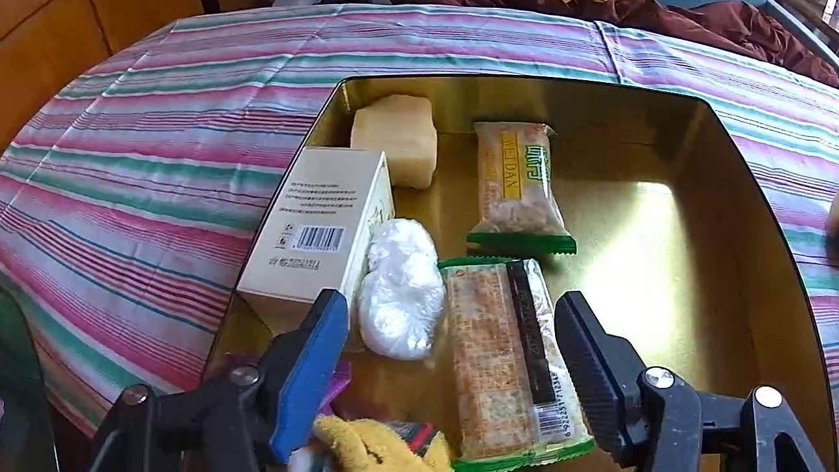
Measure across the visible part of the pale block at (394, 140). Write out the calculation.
Actual span ≈ 5.7 cm
Edges: (349, 138), (437, 143)
Apparent span = √((437 − 349)² + (143 − 138)²) = 88 px
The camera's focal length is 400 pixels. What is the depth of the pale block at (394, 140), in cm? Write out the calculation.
Depth = focal length × actual span ÷ apparent span = 400 × 5.7 ÷ 88 = 25.9 cm
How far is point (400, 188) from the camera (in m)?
0.265
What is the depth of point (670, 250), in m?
0.226
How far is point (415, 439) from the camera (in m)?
0.125
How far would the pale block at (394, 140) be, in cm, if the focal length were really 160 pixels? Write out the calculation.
Depth = focal length × actual span ÷ apparent span = 160 × 5.7 ÷ 88 = 10.4 cm
